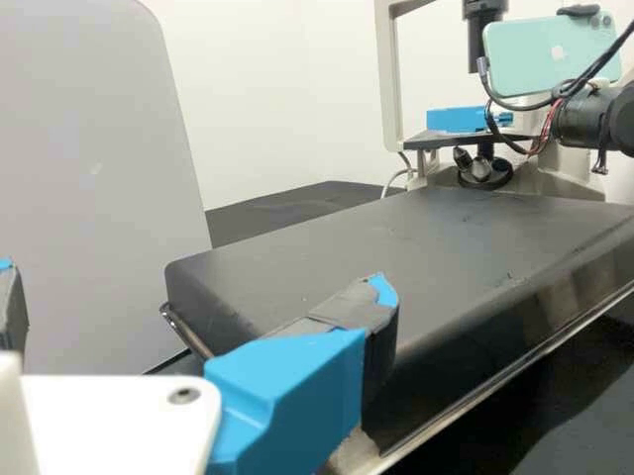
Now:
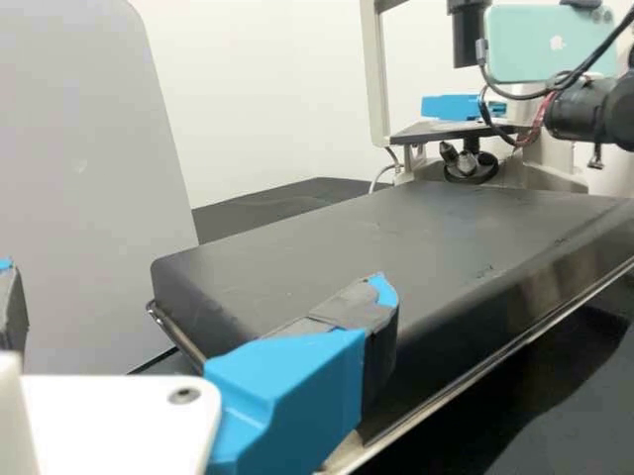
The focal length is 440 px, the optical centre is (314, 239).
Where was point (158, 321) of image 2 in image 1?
[172, 324]
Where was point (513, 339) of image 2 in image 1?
[531, 350]
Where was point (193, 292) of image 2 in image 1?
[208, 296]
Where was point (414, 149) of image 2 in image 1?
[427, 155]
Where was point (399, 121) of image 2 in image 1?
[410, 127]
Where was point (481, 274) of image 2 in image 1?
[499, 283]
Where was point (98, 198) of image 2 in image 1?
[114, 201]
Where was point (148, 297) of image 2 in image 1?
[161, 299]
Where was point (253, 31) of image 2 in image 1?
[266, 35]
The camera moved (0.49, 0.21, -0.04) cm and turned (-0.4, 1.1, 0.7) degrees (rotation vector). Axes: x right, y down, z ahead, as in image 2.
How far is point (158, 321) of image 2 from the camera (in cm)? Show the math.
Same point in image 1: (172, 324)
Lens distortion: small
Without the rotation = (172, 324) rotated by (0.4, -1.1, -0.7) degrees = (164, 323)
Shift in x = 164 − 158 = 6 px, too small to triangulate
Estimated depth ≈ 39.3 cm
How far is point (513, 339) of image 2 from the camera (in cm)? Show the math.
Same point in image 1: (531, 350)
Lens distortion: small
Without the rotation = (531, 350) rotated by (0.4, -1.1, -0.7) degrees = (522, 343)
Shift in x = 522 − 513 = 9 px, too small to triangulate
Estimated depth ≈ 28.0 cm
